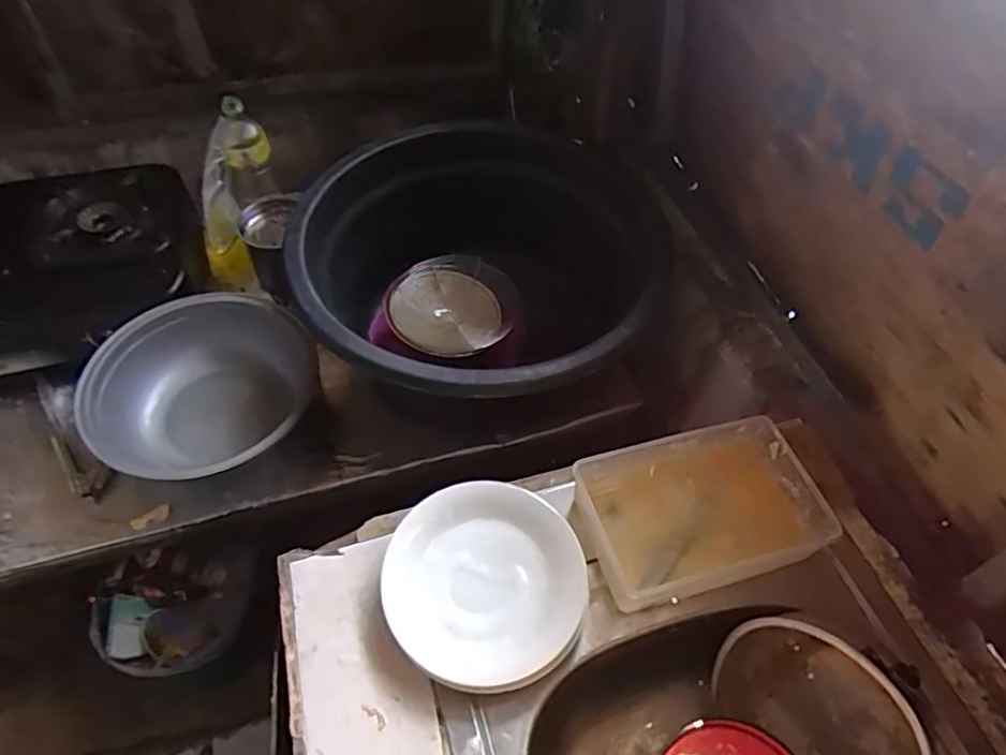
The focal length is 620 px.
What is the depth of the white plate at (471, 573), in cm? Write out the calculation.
Opposite edges: (484, 480), (484, 693)
Actual size ≈ 21.1 cm
Apparent size = 693 − 480 = 213 px
Depth = focal length × actual size ÷ apparent size = 620 × 21.1 ÷ 213 = 61.4 cm
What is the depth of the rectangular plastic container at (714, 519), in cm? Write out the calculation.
Opposite edges: (591, 546), (811, 477)
Actual size ≈ 24.2 cm
Apparent size = √((811 − 591)² + (546 − 477)²) = 231 px
Depth = focal length × actual size ÷ apparent size = 620 × 24.2 ÷ 231 = 65.0 cm
